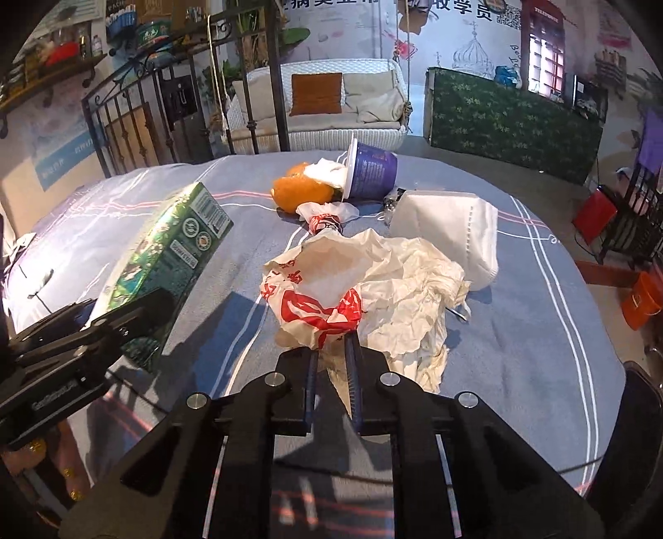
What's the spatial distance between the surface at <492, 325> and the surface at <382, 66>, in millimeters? About 1864 mm, straight-line.
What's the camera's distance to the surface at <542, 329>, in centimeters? Around 17.3 cm.
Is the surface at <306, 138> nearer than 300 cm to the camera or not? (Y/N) Y.
